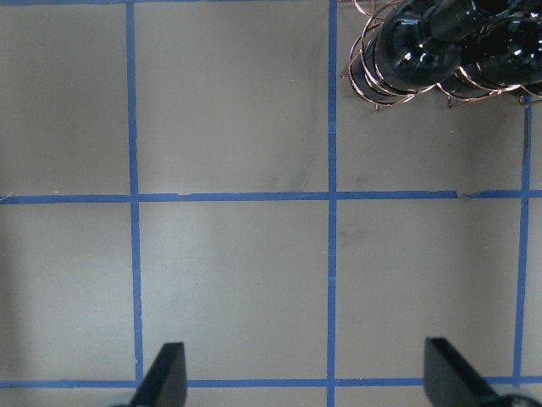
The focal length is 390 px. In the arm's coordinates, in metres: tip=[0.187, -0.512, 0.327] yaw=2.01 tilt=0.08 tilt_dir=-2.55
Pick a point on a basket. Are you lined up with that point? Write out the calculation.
Basket: pixel (373, 85)
Going straight down, the gripper lands at: (286, 245)
Error right in the image ≈ 0.086 m
Error up in the image ≈ 0.169 m
Image right, in the arm's axes = (cos(yaw), sin(yaw)) = (cos(2.01), sin(2.01)) = (-0.425, 0.905)
Image up, in the arm's axes = (-sin(yaw), cos(yaw)) = (-0.905, -0.425)
Move = error right × image right + error up × image up = 0.086 × (-0.425, 0.905) + 0.169 × (-0.905, -0.425) = (-0.189, 0.006) m
New position = tip + move = (0.187, -0.512) + (-0.189, 0.006) = (-0.002, -0.506) m
Distance to move = √((-0.189)² + 0.006²) = 0.189 m
Lined up (within 0.02 m)? 0.189 ≥ 0.02, so no
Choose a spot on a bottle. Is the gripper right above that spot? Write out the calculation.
Bottle: pixel (423, 43)
Going straight down, the gripper lands at: (286, 245)
Error right in the image ≈ 0.100 m
Error up in the image ≈ 0.174 m
Image right, in the arm's axes = (cos(yaw), sin(yaw)) = (cos(2.01), sin(2.01)) = (-0.425, 0.905)
Image up, in the arm's axes = (-sin(yaw), cos(yaw)) = (-0.905, -0.425)
Move = error right × image right + error up × image up = 0.100 × (-0.425, 0.905) + 0.174 × (-0.905, -0.425) = (-0.200, 0.017) m
New position = tip + move = (0.187, -0.512) + (-0.200, 0.017) = (-0.013, -0.495) m
Distance to move = √((-0.200)² + 0.017²) = 0.201 m
Lined up (within 0.02 m)? 0.201 ≥ 0.02, so no
